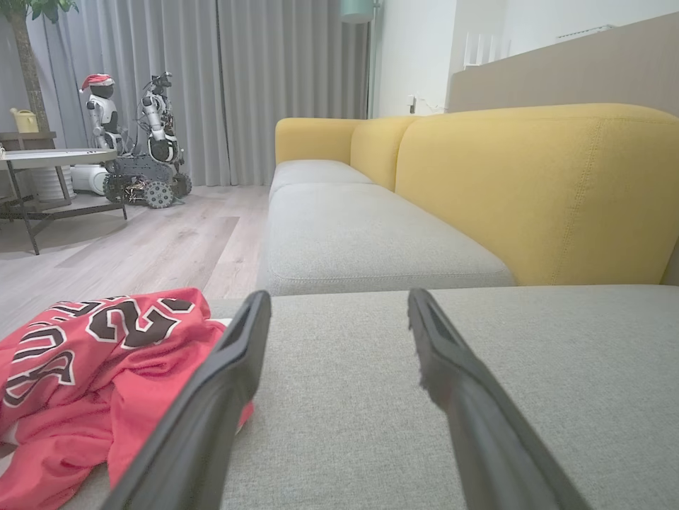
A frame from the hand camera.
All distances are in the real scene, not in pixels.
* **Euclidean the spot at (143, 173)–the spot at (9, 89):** 1.18 m
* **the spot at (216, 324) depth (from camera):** 0.35 m
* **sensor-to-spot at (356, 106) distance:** 3.62 m
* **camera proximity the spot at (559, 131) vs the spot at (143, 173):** the spot at (559, 131)
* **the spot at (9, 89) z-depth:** 2.55 m
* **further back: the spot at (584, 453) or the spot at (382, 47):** the spot at (382, 47)
